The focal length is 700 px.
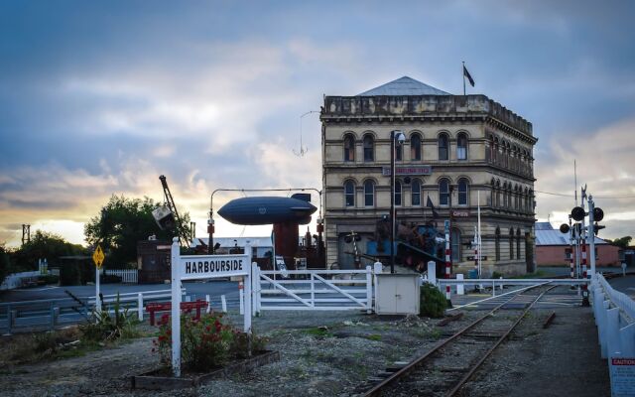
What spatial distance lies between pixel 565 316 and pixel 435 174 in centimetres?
2966

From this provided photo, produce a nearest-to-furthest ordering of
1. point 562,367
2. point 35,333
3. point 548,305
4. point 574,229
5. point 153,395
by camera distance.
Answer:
point 153,395 → point 562,367 → point 35,333 → point 548,305 → point 574,229

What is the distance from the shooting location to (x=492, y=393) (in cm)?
1067

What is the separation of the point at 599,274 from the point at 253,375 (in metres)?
13.5

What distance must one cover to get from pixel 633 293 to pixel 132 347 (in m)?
25.3

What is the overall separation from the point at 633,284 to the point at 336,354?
1371 inches

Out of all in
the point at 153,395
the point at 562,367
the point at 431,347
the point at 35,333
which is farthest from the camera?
the point at 35,333

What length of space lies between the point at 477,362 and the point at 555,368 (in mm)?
1385

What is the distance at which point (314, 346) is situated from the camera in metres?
15.4

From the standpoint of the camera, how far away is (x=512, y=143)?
5878 centimetres

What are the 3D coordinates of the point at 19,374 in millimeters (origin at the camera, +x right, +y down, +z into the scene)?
(-5498, 3248, 12867)

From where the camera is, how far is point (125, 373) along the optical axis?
12.6 metres

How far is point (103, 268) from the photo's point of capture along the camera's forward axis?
216ft

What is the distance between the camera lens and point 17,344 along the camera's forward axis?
56.3 ft

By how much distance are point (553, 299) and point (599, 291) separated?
14.9 m

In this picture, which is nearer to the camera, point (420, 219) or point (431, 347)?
point (431, 347)

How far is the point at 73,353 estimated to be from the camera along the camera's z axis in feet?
50.4

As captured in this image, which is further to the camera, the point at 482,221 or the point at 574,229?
the point at 482,221

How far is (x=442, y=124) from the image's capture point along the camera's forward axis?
52.2m

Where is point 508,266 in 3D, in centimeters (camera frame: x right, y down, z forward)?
(1517, 540, 5541)

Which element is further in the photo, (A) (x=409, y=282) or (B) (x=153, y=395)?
(A) (x=409, y=282)

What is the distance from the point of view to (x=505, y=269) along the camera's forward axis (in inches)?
2153

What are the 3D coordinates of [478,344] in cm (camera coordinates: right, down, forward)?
(376, 341, 1627)
